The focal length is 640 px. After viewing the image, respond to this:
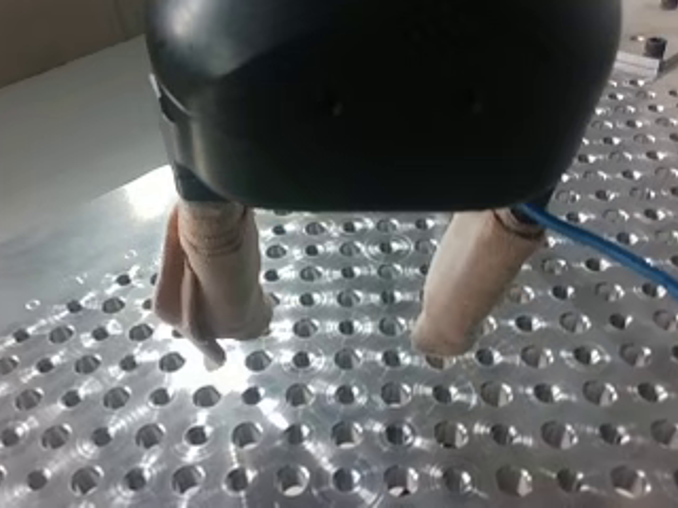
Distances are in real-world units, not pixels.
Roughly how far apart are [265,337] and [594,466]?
104 mm

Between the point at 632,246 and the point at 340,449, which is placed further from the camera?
the point at 632,246

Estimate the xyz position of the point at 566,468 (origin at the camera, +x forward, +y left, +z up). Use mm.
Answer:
(167, -58, -55)

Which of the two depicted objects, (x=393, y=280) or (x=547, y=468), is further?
(x=393, y=280)

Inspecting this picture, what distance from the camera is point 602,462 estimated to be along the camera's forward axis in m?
0.168

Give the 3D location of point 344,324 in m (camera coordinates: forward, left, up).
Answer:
(0.215, -0.002, -0.024)

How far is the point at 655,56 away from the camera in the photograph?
34.6cm

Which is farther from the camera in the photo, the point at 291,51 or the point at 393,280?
the point at 393,280

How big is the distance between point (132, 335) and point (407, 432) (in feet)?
0.329

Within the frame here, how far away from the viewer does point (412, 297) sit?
22.2 centimetres

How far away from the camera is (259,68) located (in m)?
0.077

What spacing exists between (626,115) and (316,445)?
0.226m

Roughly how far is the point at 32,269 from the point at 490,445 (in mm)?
184

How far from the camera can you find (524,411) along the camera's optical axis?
18.2cm

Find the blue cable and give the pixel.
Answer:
[655, 274]

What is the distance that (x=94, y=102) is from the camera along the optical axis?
2.124 m

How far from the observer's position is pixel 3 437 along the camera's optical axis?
0.186m

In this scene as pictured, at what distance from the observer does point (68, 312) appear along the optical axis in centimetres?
22.8
